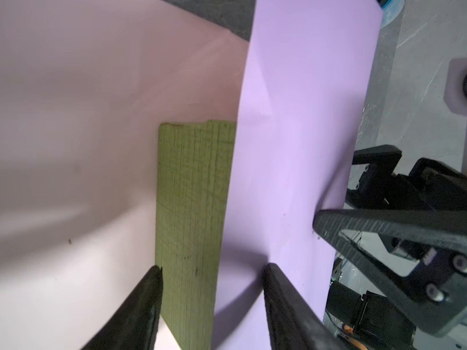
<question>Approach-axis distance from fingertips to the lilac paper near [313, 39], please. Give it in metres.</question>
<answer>0.023 m</answer>
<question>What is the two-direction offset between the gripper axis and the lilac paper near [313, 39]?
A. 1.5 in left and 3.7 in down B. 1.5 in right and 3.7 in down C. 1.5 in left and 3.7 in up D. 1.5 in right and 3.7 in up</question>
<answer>D.</answer>
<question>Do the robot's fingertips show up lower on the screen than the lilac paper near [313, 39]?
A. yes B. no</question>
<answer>A.</answer>
